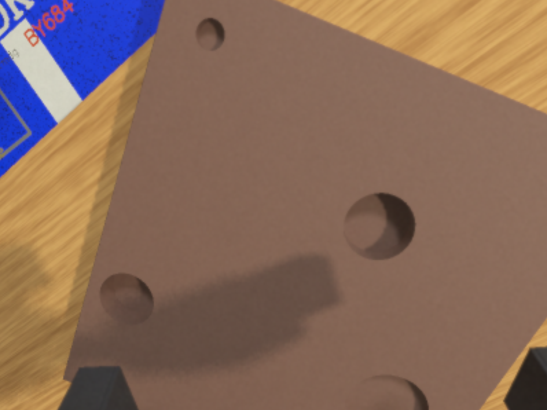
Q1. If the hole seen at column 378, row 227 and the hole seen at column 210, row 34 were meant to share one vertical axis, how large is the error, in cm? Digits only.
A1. 9.7

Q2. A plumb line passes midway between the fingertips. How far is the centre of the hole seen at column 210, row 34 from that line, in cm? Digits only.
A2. 10.5

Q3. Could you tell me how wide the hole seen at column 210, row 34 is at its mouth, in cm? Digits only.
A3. 1.1

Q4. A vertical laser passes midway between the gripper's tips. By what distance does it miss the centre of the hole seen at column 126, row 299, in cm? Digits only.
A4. 9.1

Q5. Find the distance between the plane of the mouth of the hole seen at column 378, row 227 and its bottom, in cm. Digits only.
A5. 1.1

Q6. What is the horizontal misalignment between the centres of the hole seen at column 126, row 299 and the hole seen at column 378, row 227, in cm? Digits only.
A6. 11.7

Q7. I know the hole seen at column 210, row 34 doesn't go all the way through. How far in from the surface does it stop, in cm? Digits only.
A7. 0.4

